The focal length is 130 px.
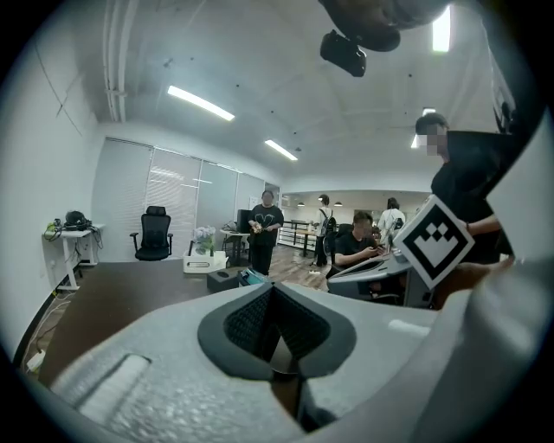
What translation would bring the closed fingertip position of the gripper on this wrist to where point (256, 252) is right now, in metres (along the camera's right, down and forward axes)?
(-0.292, 0.499, 2.017)

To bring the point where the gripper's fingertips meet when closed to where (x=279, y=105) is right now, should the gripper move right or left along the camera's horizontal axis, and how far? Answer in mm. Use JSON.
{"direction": "right", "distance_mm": 119}

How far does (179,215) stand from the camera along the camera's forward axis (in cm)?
247.7

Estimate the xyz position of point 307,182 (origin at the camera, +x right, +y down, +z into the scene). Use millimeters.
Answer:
(1195, -1275, 4424)

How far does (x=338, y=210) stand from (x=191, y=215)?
4.71m

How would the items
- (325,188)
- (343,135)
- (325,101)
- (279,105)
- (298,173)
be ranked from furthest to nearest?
(298,173) → (325,188) → (343,135) → (279,105) → (325,101)

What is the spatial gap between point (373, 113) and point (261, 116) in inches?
105.26

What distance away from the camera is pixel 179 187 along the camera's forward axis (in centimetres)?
242.1

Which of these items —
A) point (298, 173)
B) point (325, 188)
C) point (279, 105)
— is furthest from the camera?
point (298, 173)

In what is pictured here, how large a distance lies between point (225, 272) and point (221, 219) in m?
2.92

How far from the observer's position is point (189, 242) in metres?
2.66

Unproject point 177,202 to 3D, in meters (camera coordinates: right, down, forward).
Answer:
(-2.049, -0.348, 2.426)

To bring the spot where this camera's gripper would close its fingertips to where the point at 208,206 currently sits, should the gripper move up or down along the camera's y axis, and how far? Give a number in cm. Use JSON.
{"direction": "up", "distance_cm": 36.5}

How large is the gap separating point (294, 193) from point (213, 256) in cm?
440.2

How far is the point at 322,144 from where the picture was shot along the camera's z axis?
12.095 ft

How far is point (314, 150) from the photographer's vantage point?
13.529 ft

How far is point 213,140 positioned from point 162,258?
9.442ft

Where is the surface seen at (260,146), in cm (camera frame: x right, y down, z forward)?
(-41.5, -237.9, 394.8)

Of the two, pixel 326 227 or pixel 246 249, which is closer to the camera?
pixel 326 227

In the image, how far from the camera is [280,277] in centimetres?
233.7

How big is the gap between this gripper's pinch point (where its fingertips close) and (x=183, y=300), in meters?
0.55

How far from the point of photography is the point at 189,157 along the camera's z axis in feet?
8.17

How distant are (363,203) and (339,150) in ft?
6.52

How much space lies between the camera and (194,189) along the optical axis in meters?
2.68

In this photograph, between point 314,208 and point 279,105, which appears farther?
point 314,208

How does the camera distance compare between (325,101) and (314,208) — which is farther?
(314,208)

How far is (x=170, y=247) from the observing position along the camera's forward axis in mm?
1769
